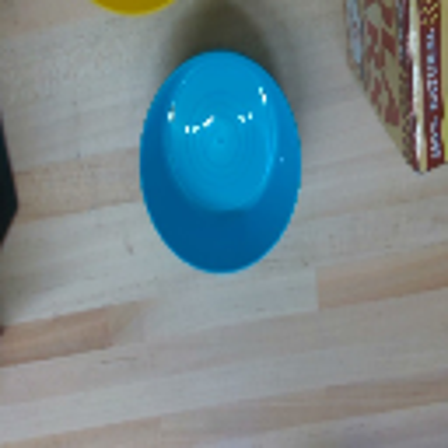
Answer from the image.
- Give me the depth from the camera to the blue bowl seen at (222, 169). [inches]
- Close to 15.8 in.
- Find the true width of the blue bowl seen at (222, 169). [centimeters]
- 13.8 cm or so.
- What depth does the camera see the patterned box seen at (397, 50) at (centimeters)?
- The patterned box seen at (397, 50) sits about 26.8 cm away.
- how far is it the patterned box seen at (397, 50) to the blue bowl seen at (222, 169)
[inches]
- Best guess: 7.0 in.
